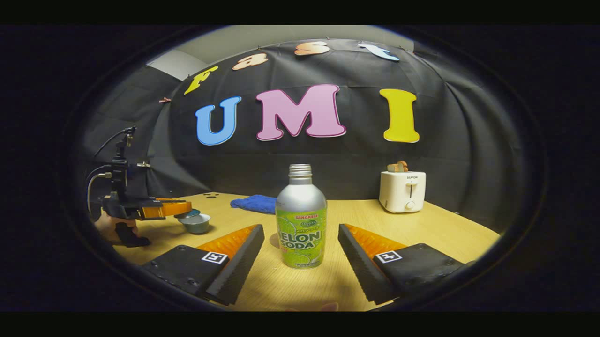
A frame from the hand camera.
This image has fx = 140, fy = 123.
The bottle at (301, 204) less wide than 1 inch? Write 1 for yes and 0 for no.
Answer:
0
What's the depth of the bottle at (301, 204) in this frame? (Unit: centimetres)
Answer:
16.0 centimetres
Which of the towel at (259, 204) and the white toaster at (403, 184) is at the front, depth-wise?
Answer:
the white toaster
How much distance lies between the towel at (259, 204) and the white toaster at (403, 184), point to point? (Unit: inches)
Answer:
19.2 inches
